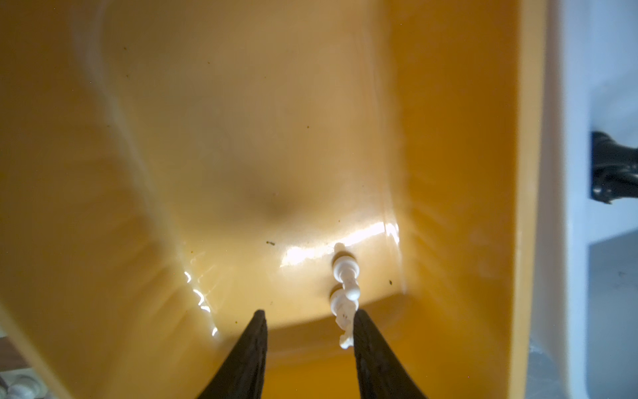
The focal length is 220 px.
Operator: Should the gripper go up or down in the onboard camera view so it's aimed squarely at the yellow tub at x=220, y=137?
Robot: Up
Operator: Tell me the sideways offset of the yellow tub relative to the end effector.
Robot: 4.6 cm to the left
Operator: Determine the axial distance between the fingertips and the yellow tub.
Robot: 5.6 cm
